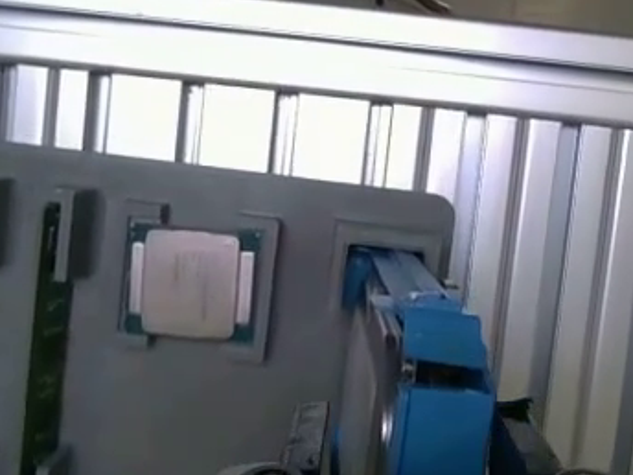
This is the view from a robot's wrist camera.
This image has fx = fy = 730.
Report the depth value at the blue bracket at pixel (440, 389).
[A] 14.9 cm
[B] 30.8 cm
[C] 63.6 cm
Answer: A
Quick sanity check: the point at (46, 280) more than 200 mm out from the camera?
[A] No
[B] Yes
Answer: B
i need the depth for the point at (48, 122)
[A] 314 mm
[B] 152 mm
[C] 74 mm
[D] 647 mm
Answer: A
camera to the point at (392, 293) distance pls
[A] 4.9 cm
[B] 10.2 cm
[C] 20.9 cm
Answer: C
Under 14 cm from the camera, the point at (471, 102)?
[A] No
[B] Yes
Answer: A
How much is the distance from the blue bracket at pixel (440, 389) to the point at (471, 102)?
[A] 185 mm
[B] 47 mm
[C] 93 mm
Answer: A
